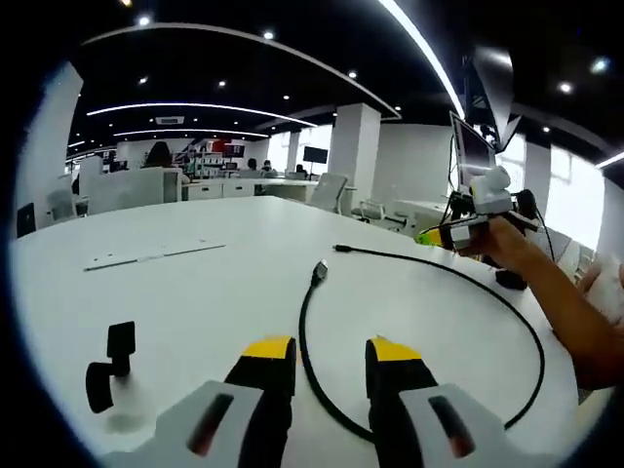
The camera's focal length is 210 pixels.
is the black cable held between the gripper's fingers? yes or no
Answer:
No
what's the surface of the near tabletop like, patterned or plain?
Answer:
Plain white, no pattern
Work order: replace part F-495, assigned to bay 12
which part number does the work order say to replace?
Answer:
The work order says to replace part F-495.
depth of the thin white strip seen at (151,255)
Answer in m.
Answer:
It's roughly 0.251 m from the lens.
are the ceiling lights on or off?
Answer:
On
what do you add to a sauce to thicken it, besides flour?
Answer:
A cornstarch slurry
